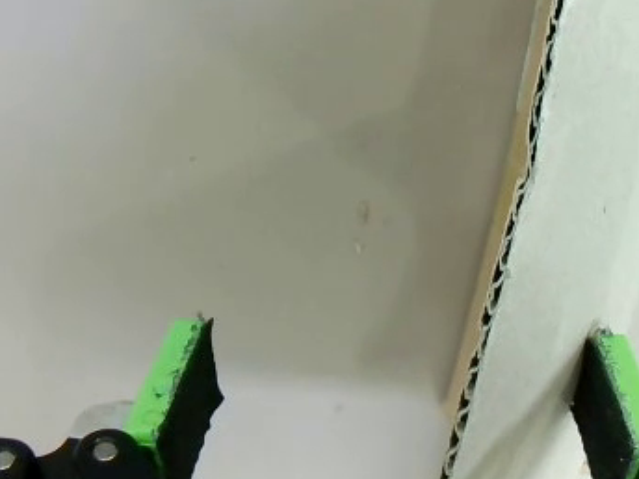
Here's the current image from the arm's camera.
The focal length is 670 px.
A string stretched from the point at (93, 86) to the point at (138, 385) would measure 12.6 centimetres.
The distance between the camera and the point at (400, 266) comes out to 28.9 centimetres.
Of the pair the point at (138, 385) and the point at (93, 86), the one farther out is the point at (138, 385).
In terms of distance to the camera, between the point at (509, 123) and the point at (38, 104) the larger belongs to the point at (509, 123).
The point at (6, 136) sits 23.8 centimetres from the camera.
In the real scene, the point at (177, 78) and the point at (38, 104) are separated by 5.5 centimetres, point to point.
